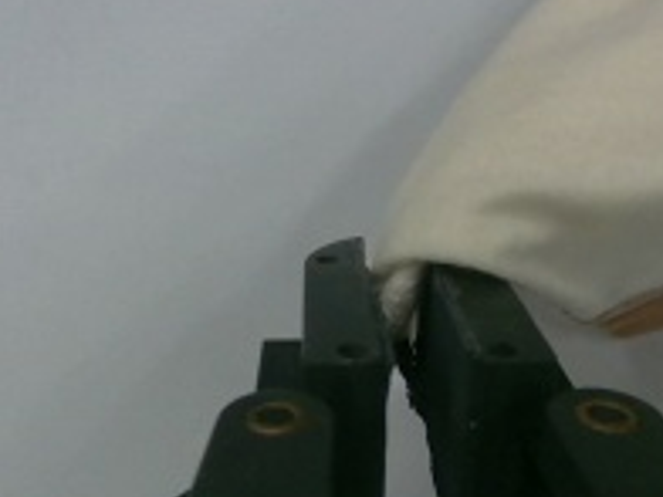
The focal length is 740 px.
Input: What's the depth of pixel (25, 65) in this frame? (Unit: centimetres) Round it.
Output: 21 centimetres.
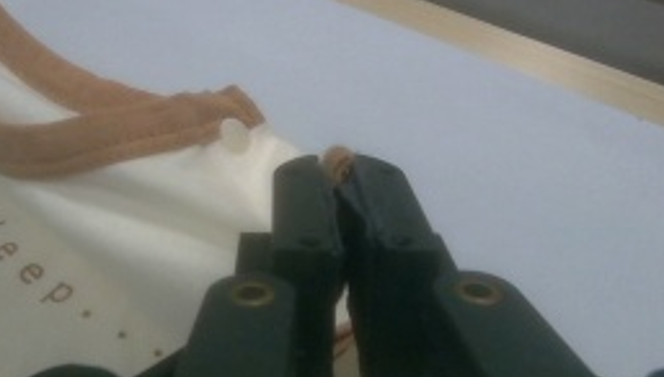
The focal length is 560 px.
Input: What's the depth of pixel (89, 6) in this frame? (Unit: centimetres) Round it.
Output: 34 centimetres.
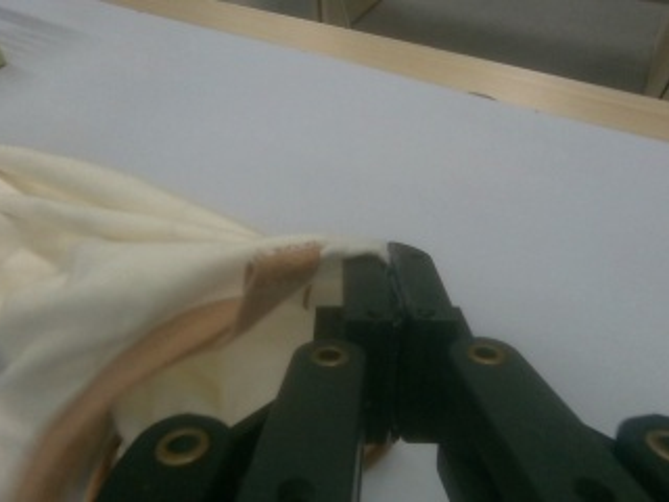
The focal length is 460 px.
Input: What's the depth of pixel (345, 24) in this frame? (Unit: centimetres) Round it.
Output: 190 centimetres.
